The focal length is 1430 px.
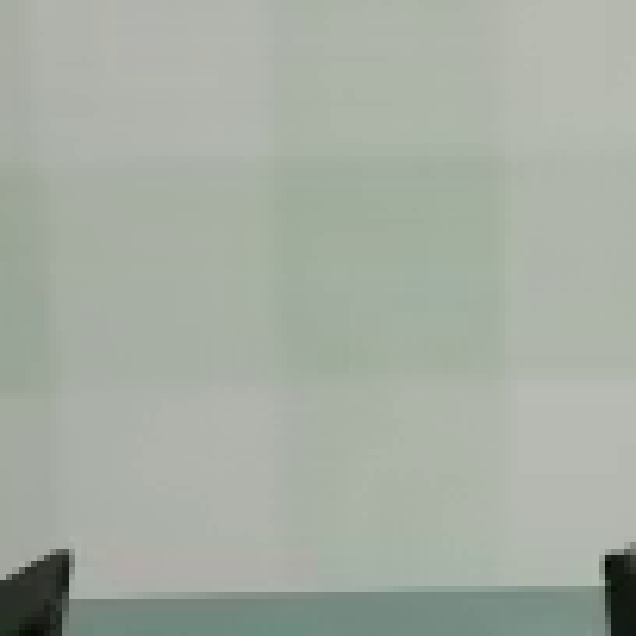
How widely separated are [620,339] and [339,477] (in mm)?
58

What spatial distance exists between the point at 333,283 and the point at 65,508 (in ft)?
0.22

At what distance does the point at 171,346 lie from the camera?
263 millimetres

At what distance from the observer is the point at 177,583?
0.27 metres

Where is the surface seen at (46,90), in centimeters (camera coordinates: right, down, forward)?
(-4.8, -4.0, 25.2)

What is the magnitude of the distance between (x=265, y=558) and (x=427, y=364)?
0.05 meters

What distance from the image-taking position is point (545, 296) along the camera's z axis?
0.26 meters

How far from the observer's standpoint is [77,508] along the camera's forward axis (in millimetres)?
271

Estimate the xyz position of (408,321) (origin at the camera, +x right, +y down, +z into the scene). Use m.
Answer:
(0.017, 0.001, 0.261)

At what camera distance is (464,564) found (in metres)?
0.27

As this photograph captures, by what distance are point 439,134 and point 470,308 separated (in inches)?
1.28

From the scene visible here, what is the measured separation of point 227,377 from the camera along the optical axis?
0.867 feet

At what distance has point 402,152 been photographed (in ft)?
0.83

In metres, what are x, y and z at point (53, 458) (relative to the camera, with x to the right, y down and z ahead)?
(-0.050, 0.026, 0.269)

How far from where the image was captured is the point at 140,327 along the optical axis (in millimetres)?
262

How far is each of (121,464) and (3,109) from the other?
0.07 m

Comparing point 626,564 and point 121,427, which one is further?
point 121,427

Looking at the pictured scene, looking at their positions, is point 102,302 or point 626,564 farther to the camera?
point 102,302

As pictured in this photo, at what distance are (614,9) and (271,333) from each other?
3.28 inches

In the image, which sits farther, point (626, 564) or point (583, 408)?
point (583, 408)

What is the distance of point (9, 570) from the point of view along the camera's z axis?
274 millimetres
